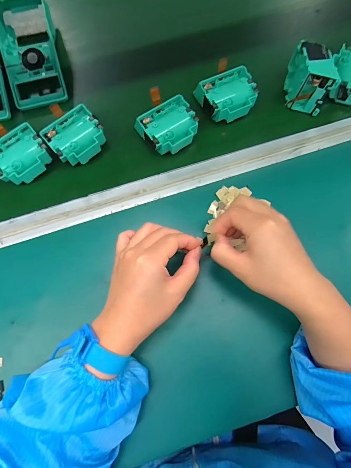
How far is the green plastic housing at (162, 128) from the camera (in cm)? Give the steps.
Opposite edges: (146, 141), (193, 110)
Physical span ≈ 8.1 cm
Apparent span = sqrt((193 - 146)^2 + (141 - 110)^2) = 56 px
Focal length ≈ 280 px
Distance = focal length * physical span / apparent span = 280 * 8.1 / 56 = 40.5 cm
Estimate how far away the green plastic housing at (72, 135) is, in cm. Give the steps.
Opposite edges: (56, 154), (97, 119)
Physical span ≈ 7.7 cm
Apparent span = sqrt((97 - 56)^2 + (154 - 119)^2) = 54 px
Distance = focal length * physical span / apparent span = 280 * 7.7 / 54 = 39.9 cm
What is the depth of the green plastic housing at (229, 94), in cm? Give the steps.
Opposite edges: (202, 109), (256, 83)
Physical span ≈ 8.8 cm
Apparent span = sqrt((256 - 202)^2 + (109 - 83)^2) = 60 px
Distance = focal length * physical span / apparent span = 280 * 8.8 / 60 = 41.1 cm
